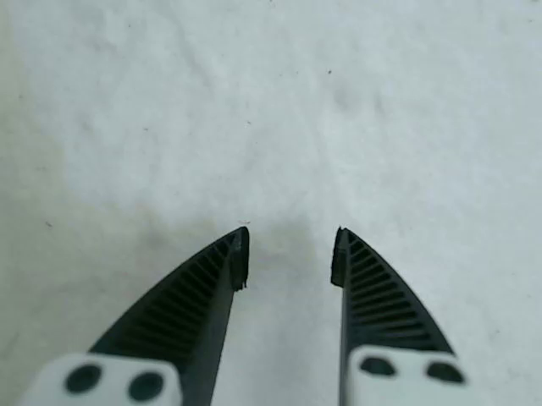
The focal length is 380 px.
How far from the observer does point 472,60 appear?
0.172 metres

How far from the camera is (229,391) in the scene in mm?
150

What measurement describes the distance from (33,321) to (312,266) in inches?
4.17

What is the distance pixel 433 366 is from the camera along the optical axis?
0.080 metres

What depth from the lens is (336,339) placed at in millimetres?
159

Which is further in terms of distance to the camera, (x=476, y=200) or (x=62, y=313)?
(x=476, y=200)

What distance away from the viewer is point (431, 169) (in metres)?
0.168

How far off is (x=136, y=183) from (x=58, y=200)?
1.11 inches

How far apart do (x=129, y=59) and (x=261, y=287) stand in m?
0.103

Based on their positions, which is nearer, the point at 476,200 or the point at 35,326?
the point at 35,326

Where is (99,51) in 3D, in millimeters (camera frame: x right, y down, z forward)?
(-69, -59, 148)

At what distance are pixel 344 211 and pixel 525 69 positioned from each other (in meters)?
0.109

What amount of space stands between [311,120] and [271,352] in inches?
3.79

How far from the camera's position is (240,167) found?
0.506 ft

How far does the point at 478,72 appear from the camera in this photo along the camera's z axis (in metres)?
0.173

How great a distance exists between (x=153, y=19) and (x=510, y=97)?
0.159 metres

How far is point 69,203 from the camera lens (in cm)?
14.3

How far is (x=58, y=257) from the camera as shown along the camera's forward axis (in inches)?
5.55

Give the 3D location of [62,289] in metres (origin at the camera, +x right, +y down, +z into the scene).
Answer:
(-0.079, 0.031, 0.140)

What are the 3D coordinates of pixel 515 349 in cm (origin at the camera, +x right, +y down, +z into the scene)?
(10.6, 6.6, 17.1)
